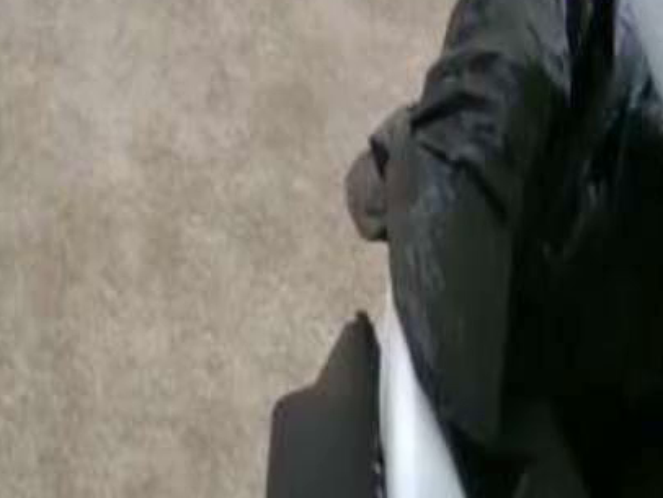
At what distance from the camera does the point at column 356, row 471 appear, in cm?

around 10.5cm

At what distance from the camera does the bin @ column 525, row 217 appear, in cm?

around 13.4cm

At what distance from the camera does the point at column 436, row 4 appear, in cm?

around 99.1cm

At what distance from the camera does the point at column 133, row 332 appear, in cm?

around 59.8cm

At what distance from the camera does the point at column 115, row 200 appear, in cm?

around 66.6cm

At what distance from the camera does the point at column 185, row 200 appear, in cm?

around 69.0cm

